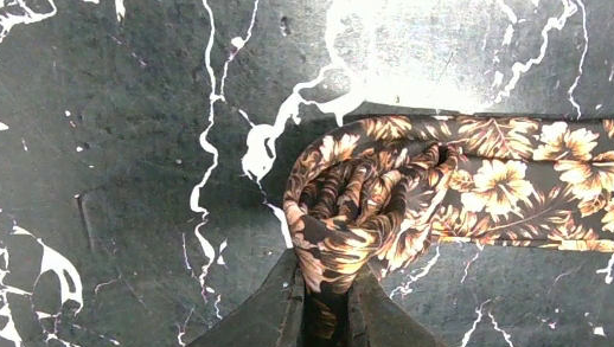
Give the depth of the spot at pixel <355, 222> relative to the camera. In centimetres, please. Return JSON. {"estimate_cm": 12.8}
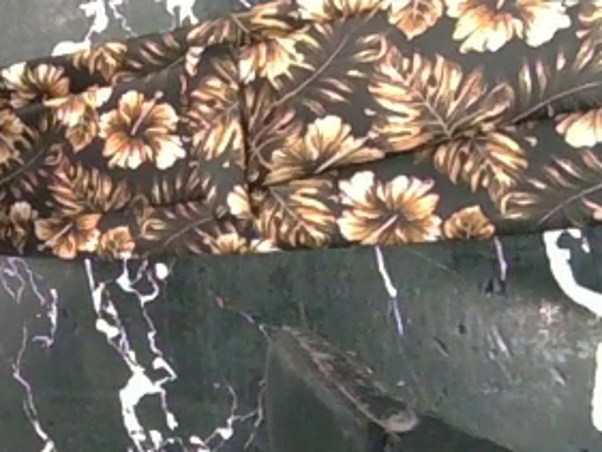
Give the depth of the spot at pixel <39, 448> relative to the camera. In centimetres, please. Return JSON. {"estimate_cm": 30.3}
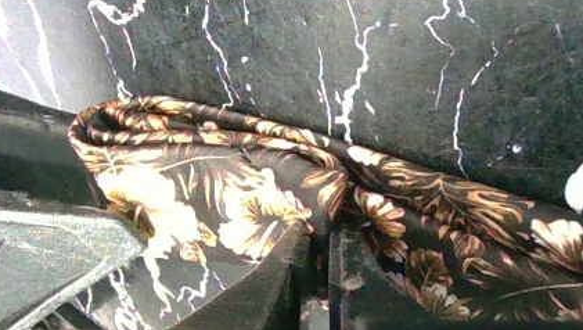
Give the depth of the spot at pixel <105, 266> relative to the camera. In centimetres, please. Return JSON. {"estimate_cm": 16.4}
